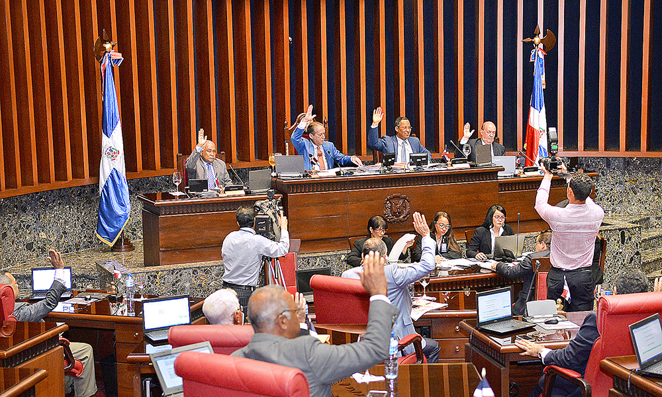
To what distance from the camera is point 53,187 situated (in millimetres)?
7020

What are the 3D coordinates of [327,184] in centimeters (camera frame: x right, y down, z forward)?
(-3, -13, 661)

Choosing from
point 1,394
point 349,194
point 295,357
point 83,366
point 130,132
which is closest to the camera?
point 295,357

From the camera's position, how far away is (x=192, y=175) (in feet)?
22.4

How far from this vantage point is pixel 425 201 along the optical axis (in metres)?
6.95

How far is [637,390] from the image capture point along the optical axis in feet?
9.74

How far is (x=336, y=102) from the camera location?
31.0ft

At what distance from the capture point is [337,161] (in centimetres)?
751

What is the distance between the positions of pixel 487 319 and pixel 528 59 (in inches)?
270

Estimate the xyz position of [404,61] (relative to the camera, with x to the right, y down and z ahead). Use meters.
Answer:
(1.02, -1.91, 9.65)

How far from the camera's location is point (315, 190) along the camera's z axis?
657 centimetres

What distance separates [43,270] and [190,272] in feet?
4.66

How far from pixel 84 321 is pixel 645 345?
3328mm

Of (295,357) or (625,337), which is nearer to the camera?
(295,357)

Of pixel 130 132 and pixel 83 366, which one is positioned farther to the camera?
pixel 130 132

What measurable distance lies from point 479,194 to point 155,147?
3717mm

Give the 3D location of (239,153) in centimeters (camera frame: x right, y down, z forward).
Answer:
(-120, -58, 905)

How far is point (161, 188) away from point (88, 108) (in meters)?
1.33

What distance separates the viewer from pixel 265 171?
6.63 meters

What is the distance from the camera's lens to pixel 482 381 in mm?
2479

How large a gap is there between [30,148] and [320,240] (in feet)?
9.69

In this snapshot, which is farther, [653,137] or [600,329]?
[653,137]

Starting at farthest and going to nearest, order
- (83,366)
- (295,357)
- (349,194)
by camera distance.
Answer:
(349,194) > (83,366) > (295,357)
